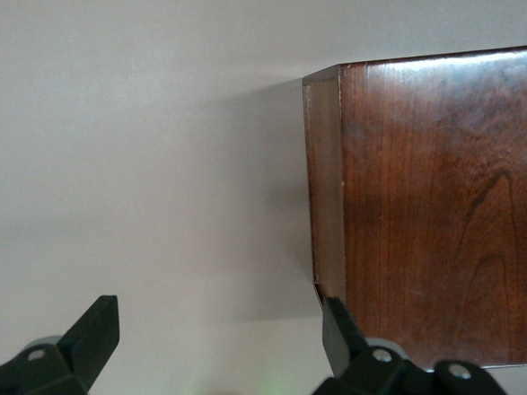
Checking: how far is the box at pixel [429, 207] from my camera right now? Round it.
=> 14 inches
Would a move to the left bring the gripper in line with the box at pixel [429, 207]?
=> no
